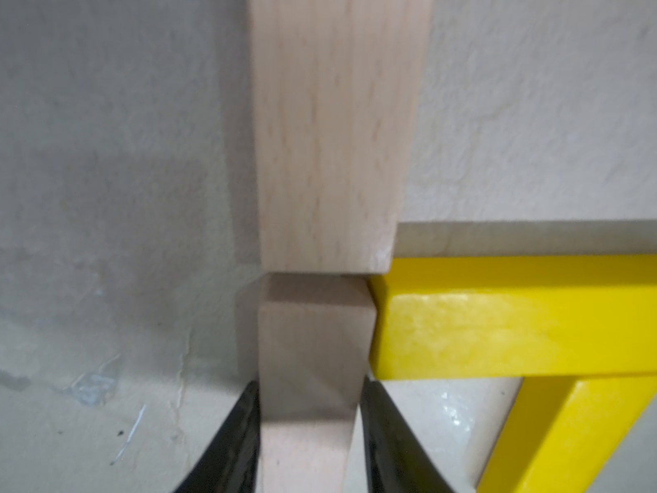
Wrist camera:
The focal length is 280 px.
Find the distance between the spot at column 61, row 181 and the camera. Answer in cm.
6.2 centimetres
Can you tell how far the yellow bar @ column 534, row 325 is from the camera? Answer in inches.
2.8 inches
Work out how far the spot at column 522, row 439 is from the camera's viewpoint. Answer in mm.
103 millimetres
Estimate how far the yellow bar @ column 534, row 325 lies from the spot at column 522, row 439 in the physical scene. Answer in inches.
2.3 inches
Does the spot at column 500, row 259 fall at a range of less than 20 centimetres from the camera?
Yep
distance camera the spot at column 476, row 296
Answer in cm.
6.7 centimetres
